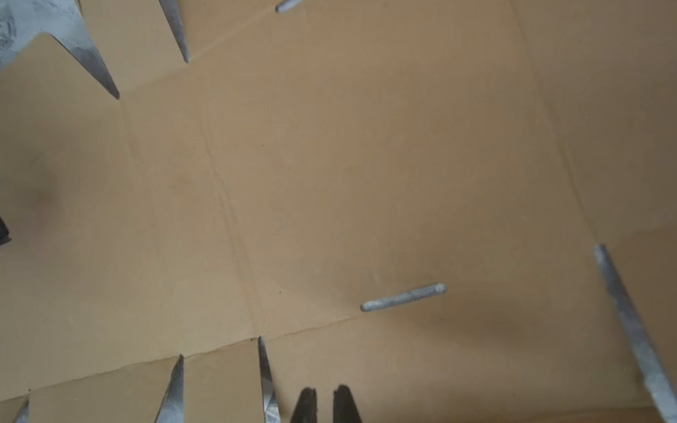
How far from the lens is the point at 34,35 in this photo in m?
0.213

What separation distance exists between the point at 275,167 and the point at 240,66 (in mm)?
56

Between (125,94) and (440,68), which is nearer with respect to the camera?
(440,68)

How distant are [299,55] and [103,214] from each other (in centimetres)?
15.5

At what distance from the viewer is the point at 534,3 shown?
0.133m

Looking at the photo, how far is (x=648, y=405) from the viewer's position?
119mm

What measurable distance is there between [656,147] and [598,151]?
1.7cm

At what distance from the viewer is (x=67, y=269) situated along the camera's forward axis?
7.89 inches

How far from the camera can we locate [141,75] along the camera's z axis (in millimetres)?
186

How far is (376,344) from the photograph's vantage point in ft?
0.478

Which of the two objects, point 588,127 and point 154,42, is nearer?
point 588,127

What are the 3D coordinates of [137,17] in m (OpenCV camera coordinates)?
(-0.119, -0.107, 0.182)

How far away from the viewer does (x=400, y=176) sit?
145 millimetres

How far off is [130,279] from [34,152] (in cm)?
12.0

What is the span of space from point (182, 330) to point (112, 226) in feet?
0.257

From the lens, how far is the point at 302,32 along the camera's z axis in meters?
0.159

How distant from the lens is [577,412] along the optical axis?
0.125m

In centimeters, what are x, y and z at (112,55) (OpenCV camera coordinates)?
(-14.0, -9.0, 18.8)

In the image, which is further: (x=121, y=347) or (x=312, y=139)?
(x=121, y=347)

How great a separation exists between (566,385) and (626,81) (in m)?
0.112

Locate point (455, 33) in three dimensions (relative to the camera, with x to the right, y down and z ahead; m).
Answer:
(0.050, -0.072, 0.141)
